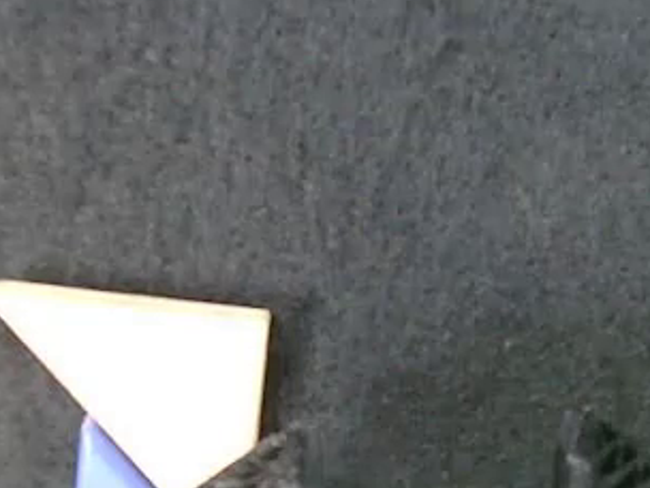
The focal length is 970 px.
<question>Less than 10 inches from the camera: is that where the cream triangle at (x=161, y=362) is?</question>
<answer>Yes.</answer>
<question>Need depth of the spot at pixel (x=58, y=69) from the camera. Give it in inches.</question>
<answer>It's 4.9 inches away.</answer>
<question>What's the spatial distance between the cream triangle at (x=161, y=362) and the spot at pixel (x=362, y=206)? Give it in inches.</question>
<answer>Roughly 1.3 inches in a straight line.</answer>
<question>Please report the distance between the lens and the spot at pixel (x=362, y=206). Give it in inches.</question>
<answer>It's about 5.0 inches away.</answer>
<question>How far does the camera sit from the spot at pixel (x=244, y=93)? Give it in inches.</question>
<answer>I'd say 4.9 inches.</answer>
